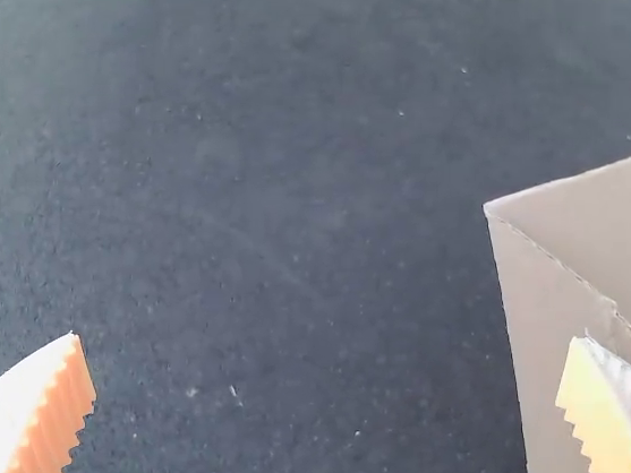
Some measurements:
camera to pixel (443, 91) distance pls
14.9 inches
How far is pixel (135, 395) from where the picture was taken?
11.1 inches
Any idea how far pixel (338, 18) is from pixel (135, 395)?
10.8 inches
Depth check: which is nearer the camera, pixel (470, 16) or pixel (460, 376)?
pixel (460, 376)
